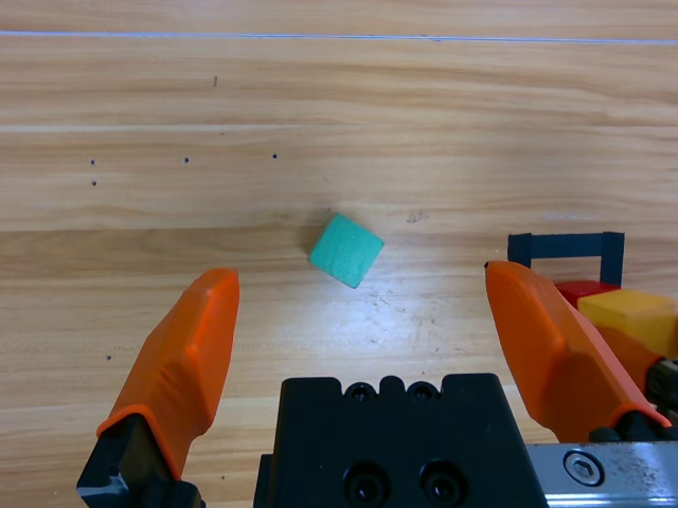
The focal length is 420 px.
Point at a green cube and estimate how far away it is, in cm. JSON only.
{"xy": [348, 250], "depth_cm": 29.3}
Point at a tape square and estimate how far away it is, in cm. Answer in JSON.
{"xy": [563, 246], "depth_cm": 34.6}
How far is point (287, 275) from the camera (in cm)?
33.2
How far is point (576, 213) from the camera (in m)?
0.34
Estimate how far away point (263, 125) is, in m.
0.32
